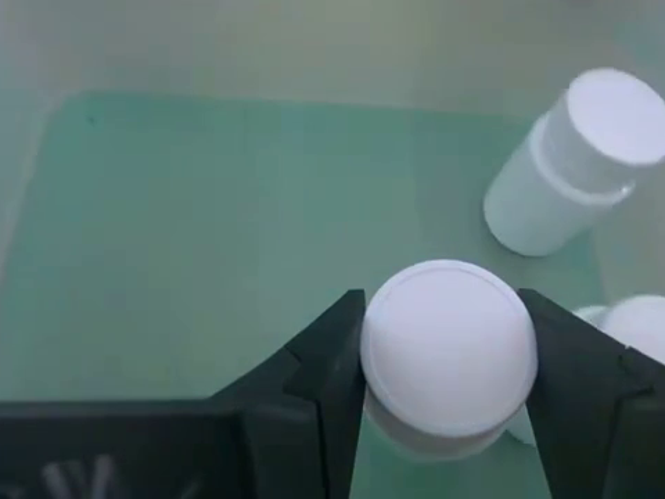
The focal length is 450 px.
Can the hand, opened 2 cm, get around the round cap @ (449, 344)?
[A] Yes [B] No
B
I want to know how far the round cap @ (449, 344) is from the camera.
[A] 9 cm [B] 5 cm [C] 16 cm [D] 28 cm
A
